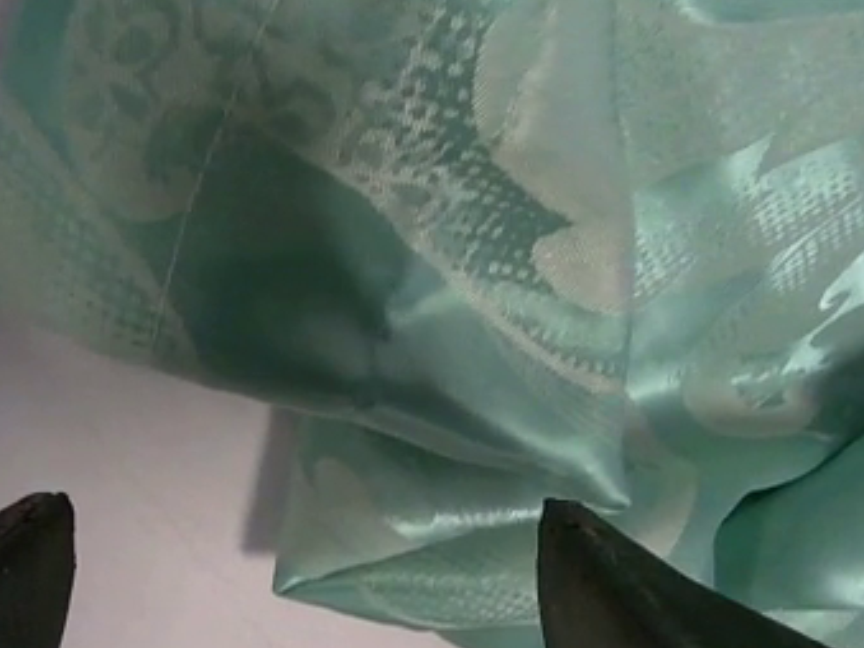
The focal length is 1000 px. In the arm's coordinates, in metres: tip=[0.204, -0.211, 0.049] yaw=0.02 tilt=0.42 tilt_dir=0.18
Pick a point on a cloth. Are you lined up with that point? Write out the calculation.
Cloth: pixel (674, 154)
Where the gripper would land: (218, 359)
Error right in the image ≈ 0.084 m
Error up in the image ≈ 0.021 m
Image right, in the arm's axes = (cos(yaw), sin(yaw)) = (cos(0.02), sin(0.02)) = (1.000, 0.020)
Image up, in the arm's axes = (-sin(yaw), cos(yaw)) = (-0.020, 1.000)
Move = error right × image right + error up × image up = 0.084 × (1.000, 0.020) + 0.021 × (-0.020, 1.000) = (0.084, 0.023) m
New position = tip + move = (0.204, -0.211) + (0.084, 0.023) = (0.288, -0.188) m
Length of the move = √(0.084² + 0.023²) = 0.087 m
Lined up (within 0.02 m)? 0.087 ≥ 0.02, so no
